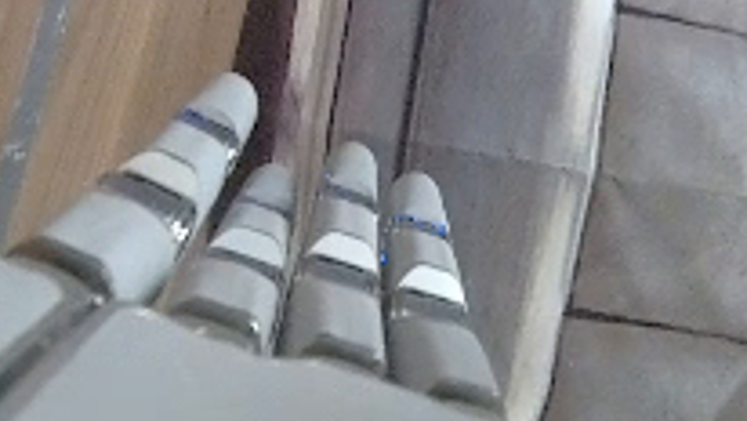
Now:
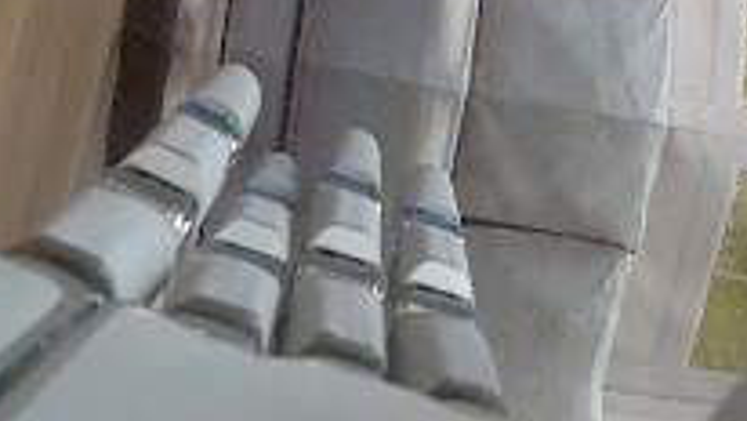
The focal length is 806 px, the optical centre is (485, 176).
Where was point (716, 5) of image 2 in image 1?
out of view
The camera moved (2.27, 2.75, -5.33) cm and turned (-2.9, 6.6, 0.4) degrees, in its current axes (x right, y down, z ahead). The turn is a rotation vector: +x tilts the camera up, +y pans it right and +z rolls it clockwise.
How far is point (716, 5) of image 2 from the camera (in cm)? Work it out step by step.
Same point in image 1: out of view, so can't triangulate
Depth ≈ 62.2 cm
